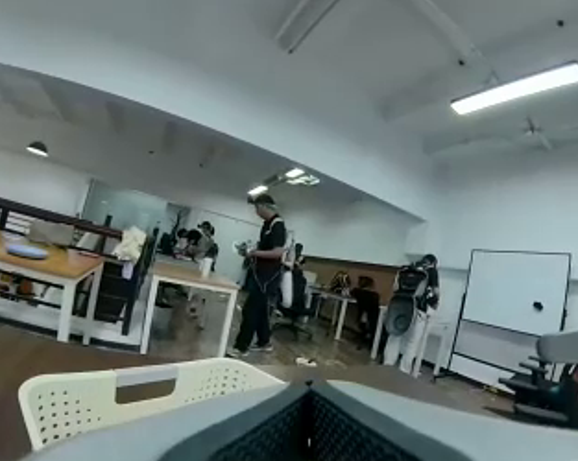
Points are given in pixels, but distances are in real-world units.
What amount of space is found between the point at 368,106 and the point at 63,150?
4934 millimetres

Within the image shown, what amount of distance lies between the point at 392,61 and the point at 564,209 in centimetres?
258.9

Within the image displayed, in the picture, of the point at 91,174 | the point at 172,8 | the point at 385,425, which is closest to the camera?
the point at 385,425

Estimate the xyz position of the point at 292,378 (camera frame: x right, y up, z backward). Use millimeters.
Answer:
(5, -380, -659)

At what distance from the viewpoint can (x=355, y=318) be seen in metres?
4.486

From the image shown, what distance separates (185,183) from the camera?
504.6 cm

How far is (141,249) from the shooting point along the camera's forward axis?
7.514 feet

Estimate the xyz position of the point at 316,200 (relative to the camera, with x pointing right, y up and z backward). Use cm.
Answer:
(59.5, 66.9, -604.6)

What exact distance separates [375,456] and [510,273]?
12.027 ft

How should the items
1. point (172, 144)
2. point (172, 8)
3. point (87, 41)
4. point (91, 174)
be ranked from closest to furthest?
point (87, 41)
point (172, 8)
point (91, 174)
point (172, 144)

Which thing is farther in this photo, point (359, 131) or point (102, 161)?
point (102, 161)

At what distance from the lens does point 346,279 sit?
4.746m

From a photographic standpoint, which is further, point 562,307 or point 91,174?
point 91,174

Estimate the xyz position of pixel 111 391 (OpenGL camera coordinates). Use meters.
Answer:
(-0.172, -0.151, -0.221)

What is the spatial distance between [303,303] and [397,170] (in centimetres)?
251.9

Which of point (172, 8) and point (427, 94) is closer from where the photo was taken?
point (172, 8)

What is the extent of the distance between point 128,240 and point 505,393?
4.289m

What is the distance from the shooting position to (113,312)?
229.1 centimetres

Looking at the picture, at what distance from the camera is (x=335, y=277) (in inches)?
195.83

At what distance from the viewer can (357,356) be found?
351.3cm

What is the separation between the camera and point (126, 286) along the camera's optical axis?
229.8cm

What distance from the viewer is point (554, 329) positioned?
6.823 ft

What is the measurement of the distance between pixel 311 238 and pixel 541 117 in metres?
4.636
